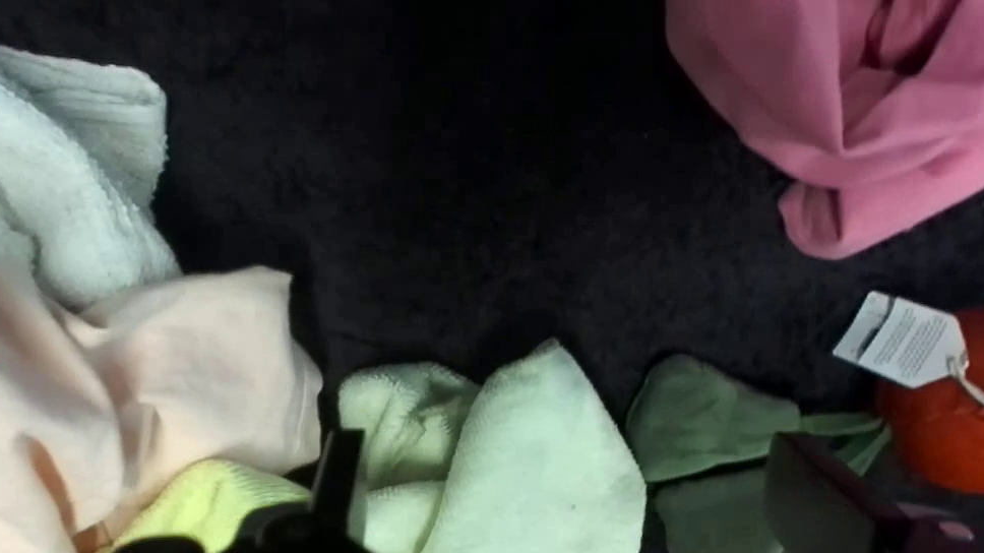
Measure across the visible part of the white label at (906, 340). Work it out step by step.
True size ≈ 3.4 cm
Endpoints: (890, 379), (921, 305)
Apparent size = √((921 - 890)² + (379 - 305)²) = 80 px
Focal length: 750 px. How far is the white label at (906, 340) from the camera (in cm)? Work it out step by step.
Distance = focal length × true size / apparent size = 750 × 3.4 / 80 = 31.9 cm
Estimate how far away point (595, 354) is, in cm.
34.6
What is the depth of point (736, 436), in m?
0.354
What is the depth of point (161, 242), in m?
0.250
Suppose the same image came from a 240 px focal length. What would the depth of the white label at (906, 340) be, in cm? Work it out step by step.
Distance = focal length × true size / apparent size = 240 × 3.4 / 80 = 10.2 cm
